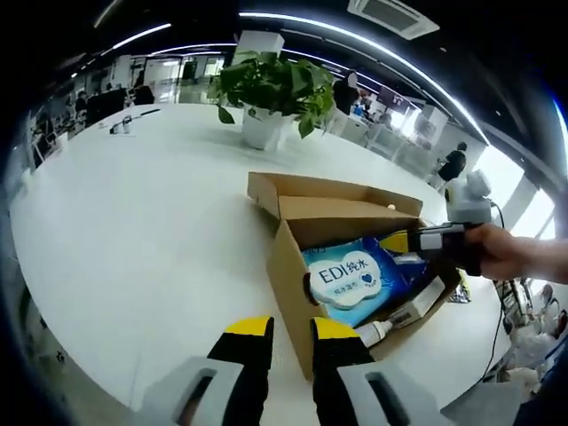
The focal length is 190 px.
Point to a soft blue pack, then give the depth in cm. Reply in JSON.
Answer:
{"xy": [349, 277], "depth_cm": 22.0}

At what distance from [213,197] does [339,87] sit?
258.0 cm

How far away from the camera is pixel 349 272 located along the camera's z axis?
8.85 inches

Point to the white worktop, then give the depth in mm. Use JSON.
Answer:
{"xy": [133, 231], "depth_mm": 210}

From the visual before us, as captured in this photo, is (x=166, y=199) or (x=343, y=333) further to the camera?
(x=166, y=199)

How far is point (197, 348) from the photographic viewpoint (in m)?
0.149

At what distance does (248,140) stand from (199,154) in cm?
15.4

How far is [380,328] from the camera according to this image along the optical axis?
18.9 cm

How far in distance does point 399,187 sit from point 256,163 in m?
0.589

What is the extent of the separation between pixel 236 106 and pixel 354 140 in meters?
2.690

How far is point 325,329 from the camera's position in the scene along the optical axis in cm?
8.6

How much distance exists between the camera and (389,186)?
63.1 centimetres

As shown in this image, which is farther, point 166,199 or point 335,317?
point 166,199

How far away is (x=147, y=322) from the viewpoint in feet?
0.468

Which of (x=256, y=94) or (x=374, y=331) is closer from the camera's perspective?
(x=374, y=331)

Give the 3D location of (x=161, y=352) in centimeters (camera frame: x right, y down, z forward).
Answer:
(-13.8, 12.8, 12.8)

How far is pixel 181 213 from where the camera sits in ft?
0.869

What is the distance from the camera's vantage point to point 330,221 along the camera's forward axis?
219 mm

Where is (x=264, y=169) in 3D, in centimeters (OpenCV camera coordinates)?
(-6.6, -14.9, 43.1)
